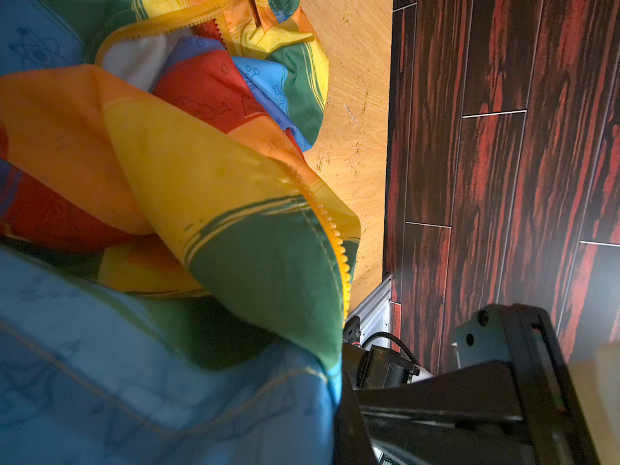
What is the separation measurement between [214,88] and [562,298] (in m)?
0.69

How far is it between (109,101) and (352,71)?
0.42 metres

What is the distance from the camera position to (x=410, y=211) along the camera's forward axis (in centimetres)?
64.5

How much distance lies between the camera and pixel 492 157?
518mm

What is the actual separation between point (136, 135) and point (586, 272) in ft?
2.30

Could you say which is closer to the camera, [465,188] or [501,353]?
[501,353]

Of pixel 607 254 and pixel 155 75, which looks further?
pixel 607 254

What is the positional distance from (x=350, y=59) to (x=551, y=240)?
0.50 meters

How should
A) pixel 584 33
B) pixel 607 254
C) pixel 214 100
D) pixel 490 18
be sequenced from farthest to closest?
pixel 490 18 → pixel 607 254 → pixel 584 33 → pixel 214 100

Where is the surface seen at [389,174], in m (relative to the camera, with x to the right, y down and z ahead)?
(0.207, -0.138, 0.661)

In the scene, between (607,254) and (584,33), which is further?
(607,254)

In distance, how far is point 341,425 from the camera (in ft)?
0.23

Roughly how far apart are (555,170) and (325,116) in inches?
17.43

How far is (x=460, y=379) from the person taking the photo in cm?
10.2

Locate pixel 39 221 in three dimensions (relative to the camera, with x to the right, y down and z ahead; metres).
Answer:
(-0.116, -0.004, 0.120)

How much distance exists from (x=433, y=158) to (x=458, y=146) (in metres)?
0.06

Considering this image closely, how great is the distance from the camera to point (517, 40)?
18.21 inches

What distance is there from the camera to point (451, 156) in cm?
56.4

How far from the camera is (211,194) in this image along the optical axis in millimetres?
95

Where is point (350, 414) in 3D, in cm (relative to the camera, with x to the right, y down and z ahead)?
(1.2, 4.8, 7.2)

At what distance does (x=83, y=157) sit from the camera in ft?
0.38

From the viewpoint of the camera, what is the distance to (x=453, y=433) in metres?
0.09

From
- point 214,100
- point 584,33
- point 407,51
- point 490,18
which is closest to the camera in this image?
point 214,100
